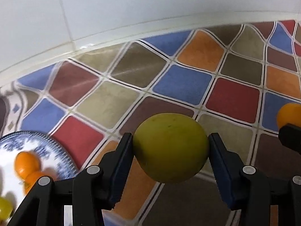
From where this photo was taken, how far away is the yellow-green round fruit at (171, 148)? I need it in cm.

Estimated at 9.9 centimetres.

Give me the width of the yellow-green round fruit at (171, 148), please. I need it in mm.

Something like 48 millimetres.

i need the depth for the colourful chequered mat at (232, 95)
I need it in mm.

The colourful chequered mat at (232, 95) sits about 232 millimetres away.

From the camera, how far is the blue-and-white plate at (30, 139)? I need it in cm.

16.3 centimetres, roughly.

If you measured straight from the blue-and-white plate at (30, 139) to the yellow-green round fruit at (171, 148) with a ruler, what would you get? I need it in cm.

They're about 19.1 centimetres apart.

